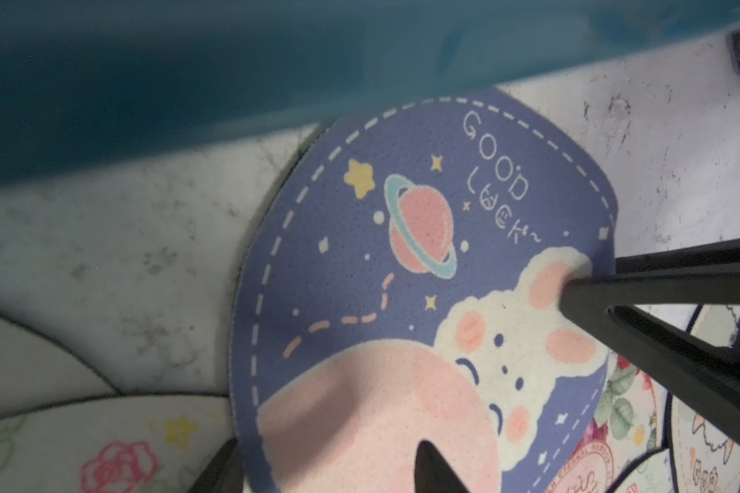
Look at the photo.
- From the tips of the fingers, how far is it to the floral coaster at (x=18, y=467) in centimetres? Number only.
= 7.6
